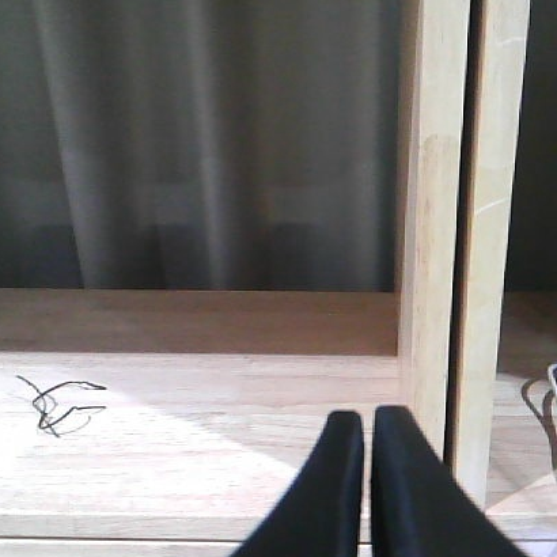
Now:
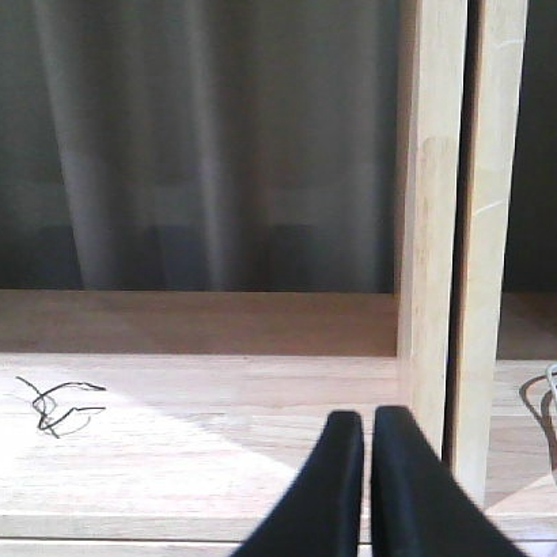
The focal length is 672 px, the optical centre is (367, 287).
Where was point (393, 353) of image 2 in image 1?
[394, 353]
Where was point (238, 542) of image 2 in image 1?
[239, 542]
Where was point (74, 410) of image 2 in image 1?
[74, 410]
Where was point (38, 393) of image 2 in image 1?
[38, 392]
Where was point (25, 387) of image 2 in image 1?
[25, 387]
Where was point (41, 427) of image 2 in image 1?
[41, 426]
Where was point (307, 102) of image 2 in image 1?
[308, 101]
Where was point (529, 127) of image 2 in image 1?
[530, 125]
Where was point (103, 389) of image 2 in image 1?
[104, 388]
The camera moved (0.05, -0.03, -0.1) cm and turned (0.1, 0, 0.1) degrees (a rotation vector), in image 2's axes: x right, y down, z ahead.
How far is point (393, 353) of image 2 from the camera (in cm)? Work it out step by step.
Match in image 1: (394, 353)
Lens distortion: small
With the camera's turn undone = (394, 353) rotated by (-0.1, 0, -0.1) degrees = (394, 354)
Shift in x = 394 - 393 = 1 px, too small to triangulate
Depth ≈ 48.5 cm
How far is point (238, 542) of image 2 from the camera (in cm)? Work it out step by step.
Match in image 1: (239, 542)
Lens distortion: small
With the camera's turn undone = (239, 542) rotated by (-0.1, 0, -0.1) degrees = (239, 544)
Shift in y = 544 - 542 = 2 px, too small to triangulate
Depth ≈ 34.0 cm
